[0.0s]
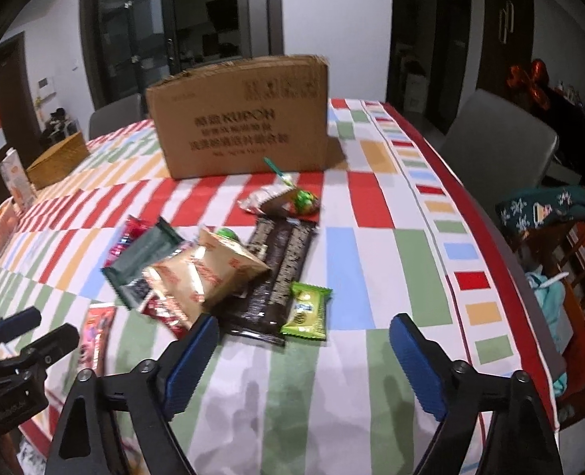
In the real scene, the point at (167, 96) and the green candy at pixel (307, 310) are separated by 29.4 centimetres, point to point.
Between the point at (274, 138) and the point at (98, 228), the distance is 28.6 centimetres.
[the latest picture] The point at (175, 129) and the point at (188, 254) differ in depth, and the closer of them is the point at (188, 254).
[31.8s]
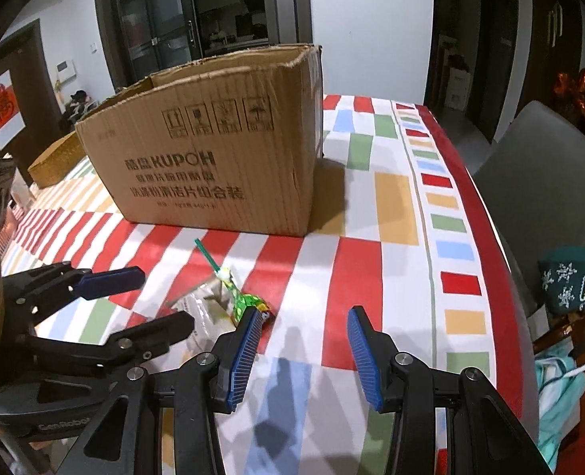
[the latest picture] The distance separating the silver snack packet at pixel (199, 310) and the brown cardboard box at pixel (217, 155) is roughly 11.0 centimetres.
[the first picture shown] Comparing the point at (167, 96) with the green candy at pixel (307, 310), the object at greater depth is the point at (167, 96).
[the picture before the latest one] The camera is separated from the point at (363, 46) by 102.4 centimetres.
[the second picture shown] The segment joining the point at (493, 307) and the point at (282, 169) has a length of 20.9 centimetres.
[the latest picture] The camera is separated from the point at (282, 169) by 16.7 centimetres.
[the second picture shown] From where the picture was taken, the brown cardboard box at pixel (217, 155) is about 16.5 centimetres away.
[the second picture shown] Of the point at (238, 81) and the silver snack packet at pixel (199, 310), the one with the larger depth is the silver snack packet at pixel (199, 310).
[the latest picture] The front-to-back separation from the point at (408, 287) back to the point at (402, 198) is 7.0 centimetres.
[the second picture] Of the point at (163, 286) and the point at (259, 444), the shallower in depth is the point at (259, 444).
